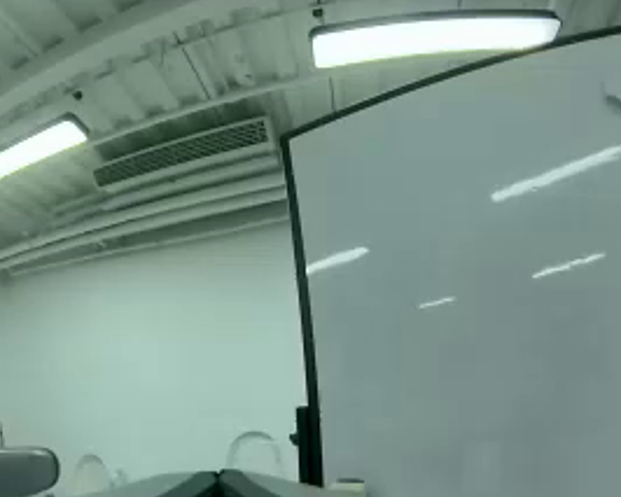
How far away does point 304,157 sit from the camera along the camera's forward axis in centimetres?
74.3

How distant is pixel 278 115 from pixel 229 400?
1951mm

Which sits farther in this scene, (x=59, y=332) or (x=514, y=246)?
(x=59, y=332)

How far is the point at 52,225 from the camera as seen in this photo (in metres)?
2.603

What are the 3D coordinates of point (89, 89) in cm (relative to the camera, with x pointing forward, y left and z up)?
(169.1, 119.5, 95.8)

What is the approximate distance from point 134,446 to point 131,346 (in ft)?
2.641

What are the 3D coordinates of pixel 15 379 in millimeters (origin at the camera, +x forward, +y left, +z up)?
(2423, 2770, -1207)

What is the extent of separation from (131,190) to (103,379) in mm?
1555

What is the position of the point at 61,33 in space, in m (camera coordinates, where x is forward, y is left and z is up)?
(1.367, 1.158, 1.140)

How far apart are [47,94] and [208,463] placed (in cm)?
263.3

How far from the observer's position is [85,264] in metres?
2.782

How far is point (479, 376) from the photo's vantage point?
49.8 centimetres

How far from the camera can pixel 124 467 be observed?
2.101 metres

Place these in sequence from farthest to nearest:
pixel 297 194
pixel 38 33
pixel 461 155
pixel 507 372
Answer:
pixel 38 33
pixel 297 194
pixel 461 155
pixel 507 372

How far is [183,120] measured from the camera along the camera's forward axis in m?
2.100

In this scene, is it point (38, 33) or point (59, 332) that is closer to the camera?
point (38, 33)

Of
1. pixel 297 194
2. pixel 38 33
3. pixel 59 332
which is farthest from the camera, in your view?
pixel 59 332

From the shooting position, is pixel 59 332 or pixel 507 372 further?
pixel 59 332

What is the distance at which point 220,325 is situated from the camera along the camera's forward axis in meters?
2.459

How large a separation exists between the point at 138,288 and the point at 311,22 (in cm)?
225.5

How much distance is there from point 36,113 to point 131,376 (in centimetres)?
202.7

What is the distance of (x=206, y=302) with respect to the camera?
8.320 feet

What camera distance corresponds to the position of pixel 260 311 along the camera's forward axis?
8.095 feet
